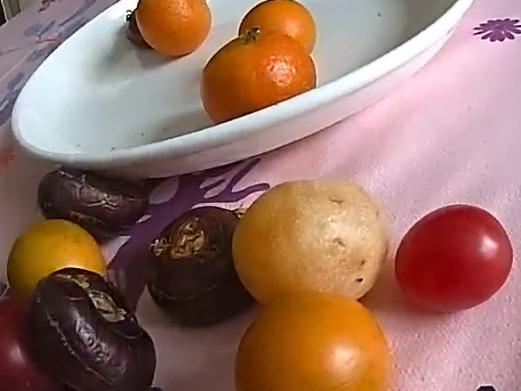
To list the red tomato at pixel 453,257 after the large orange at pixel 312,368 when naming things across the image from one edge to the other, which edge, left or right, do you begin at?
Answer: left
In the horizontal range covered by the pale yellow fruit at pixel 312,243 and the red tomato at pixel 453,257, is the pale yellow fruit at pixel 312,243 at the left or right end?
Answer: left
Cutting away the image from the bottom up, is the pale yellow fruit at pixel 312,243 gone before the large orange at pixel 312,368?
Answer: no
